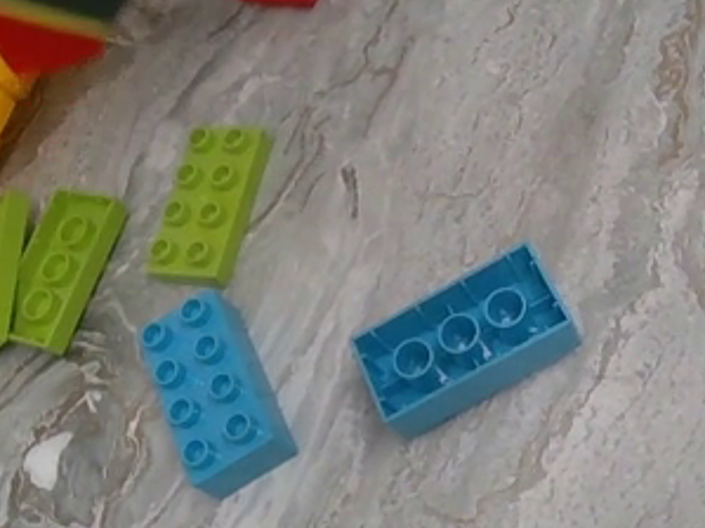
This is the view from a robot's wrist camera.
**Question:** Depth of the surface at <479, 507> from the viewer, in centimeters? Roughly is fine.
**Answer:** Estimated at 27 centimeters.

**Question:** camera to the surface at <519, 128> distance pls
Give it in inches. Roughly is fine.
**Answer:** About 13 inches from the camera.

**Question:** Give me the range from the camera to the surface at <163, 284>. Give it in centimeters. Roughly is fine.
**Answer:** It's about 36 centimeters away.

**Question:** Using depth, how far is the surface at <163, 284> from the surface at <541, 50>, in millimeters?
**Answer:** Roughly 166 millimeters.

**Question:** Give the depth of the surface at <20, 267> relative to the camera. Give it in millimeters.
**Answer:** About 376 millimeters.

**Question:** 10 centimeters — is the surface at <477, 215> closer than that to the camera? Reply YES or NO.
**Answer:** NO

